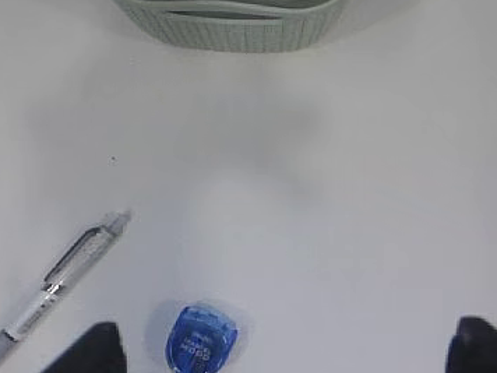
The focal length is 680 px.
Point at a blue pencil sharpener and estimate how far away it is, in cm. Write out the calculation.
Pixel: (204, 333)
Edge pixels: (172, 331), (226, 358)
Span in pixels = √((226 - 172)² + (358 - 331)²) = 60 px
True span ≈ 3.5 cm
Distance from the camera = focal length · true span / span in pixels = 680 · 3.5 / 60 = 39.7 cm
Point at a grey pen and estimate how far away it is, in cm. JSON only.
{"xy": [98, 239], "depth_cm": 41.8}
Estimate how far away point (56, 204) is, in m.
0.430
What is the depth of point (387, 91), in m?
0.445
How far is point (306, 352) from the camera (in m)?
0.415
